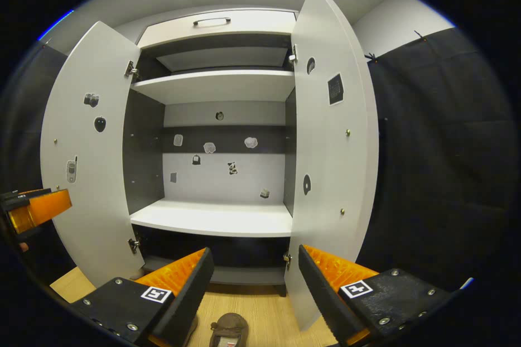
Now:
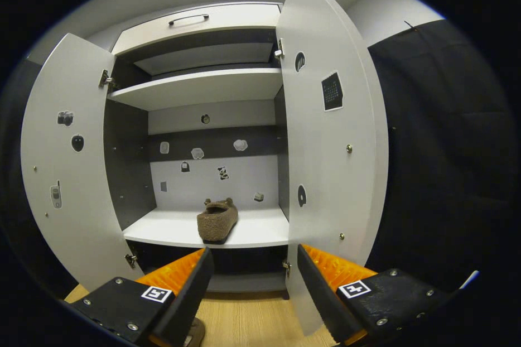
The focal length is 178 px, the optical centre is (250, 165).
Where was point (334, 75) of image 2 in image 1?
[338, 75]
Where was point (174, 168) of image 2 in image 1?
[185, 161]
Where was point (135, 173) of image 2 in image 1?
[148, 163]
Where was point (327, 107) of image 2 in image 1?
[331, 102]
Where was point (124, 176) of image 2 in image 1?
[137, 163]
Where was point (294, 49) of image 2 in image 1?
[306, 55]
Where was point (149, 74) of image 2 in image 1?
[169, 70]
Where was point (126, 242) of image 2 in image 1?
[131, 226]
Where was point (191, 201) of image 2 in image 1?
[199, 193]
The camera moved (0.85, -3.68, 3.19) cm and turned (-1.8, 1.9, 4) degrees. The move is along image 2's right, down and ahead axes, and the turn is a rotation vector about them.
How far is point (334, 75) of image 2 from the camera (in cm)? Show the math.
Same point in image 1: (338, 75)
Lens distortion: too large to triangulate
Estimated depth ≈ 14.5 cm
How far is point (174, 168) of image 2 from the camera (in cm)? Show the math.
Same point in image 1: (185, 161)
Lens distortion: too large to triangulate
Estimated depth ≈ 65.3 cm
